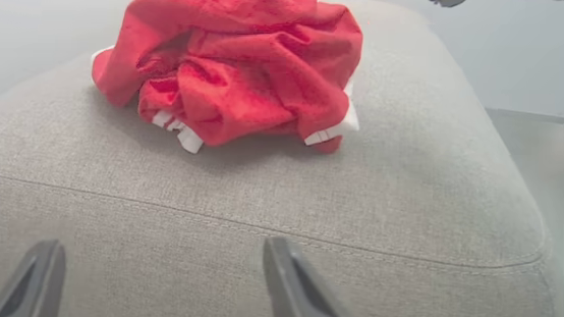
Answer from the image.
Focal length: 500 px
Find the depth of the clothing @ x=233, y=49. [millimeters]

I'd estimate 365 millimeters.

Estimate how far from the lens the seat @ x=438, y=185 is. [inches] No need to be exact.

15 inches or so.

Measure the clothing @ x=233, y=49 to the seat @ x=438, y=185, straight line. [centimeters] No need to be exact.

Close to 18 centimeters.

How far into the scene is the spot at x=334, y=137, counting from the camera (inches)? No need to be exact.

16 inches, roughly.

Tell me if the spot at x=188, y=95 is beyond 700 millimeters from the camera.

No

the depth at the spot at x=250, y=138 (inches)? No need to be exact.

Roughly 16 inches.

